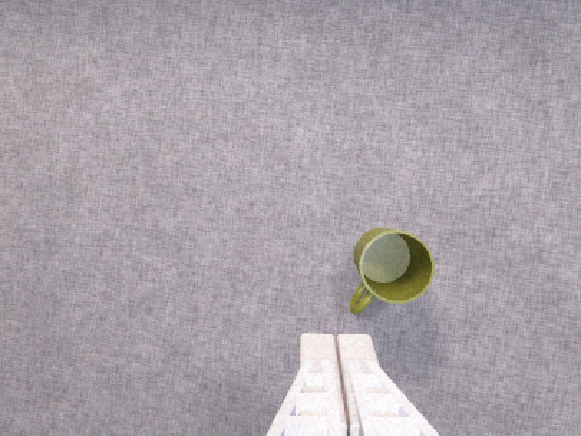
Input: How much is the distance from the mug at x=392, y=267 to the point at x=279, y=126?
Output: They're about 24.3 centimetres apart.
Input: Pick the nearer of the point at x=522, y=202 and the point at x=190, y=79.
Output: The point at x=522, y=202 is closer.
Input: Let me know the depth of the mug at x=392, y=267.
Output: Its depth is about 39.5 centimetres.
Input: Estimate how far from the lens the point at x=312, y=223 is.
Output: It's about 41.5 centimetres away.
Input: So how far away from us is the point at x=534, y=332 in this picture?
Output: Roughly 37.4 centimetres.
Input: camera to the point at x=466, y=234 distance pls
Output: About 38.6 centimetres from the camera.
